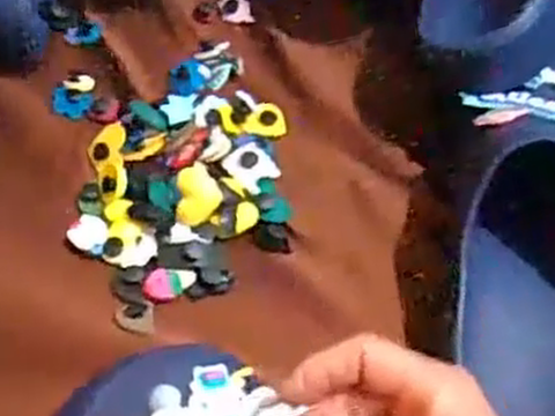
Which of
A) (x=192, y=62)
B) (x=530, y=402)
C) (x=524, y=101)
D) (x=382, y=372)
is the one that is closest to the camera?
(x=382, y=372)

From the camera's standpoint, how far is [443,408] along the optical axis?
1.199 ft

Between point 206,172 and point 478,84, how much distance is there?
0.182 m

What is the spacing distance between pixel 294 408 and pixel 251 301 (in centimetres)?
12.8

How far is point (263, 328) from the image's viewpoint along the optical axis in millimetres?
504

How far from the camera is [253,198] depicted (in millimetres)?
542

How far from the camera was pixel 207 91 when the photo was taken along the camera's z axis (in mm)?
600

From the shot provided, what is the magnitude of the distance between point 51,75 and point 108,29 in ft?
0.194

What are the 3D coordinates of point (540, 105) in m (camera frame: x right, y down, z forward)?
(0.150, -0.059, 0.532)

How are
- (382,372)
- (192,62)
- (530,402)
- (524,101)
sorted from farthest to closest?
(192,62), (524,101), (530,402), (382,372)

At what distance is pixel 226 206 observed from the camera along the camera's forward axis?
533 mm

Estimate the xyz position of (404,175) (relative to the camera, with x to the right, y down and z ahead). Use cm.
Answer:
(8.0, -2.1, 58.4)

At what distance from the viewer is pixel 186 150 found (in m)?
0.546

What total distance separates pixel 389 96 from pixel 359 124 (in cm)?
2.8

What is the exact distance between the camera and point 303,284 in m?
0.525

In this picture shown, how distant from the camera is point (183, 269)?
51.1cm

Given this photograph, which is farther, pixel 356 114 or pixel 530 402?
pixel 356 114

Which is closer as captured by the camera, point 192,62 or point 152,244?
point 152,244

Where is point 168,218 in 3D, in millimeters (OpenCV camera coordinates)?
(-63, 6, 523)

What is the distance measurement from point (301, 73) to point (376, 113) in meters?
0.061

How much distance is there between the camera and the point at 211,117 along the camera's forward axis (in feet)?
1.856

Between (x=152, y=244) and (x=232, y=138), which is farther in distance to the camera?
(x=232, y=138)

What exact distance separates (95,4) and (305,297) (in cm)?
27.5
